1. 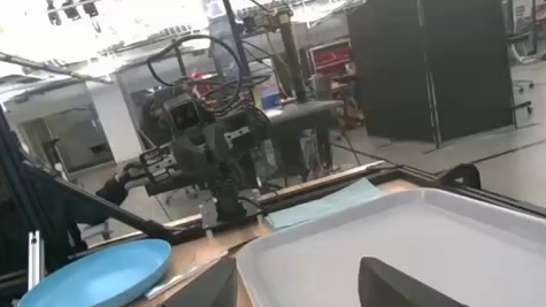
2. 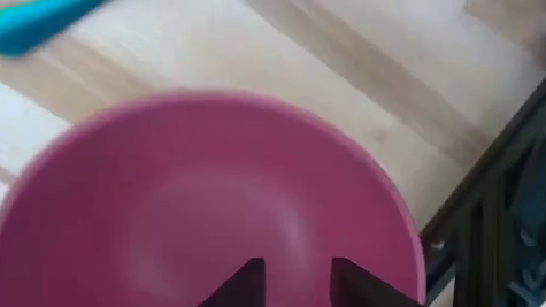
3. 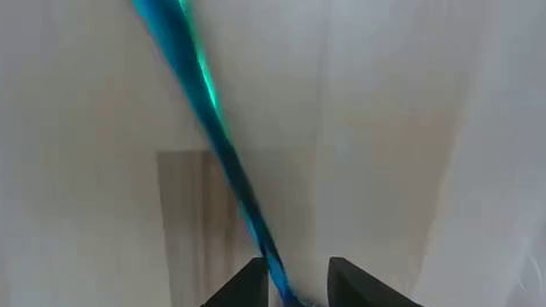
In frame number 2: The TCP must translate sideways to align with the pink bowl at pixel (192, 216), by 46 millimeters to the left.
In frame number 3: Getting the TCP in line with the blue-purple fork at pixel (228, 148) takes 21 millimeters to the left and 33 millimeters up.
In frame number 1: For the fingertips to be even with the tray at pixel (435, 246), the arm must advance 351 millimeters.
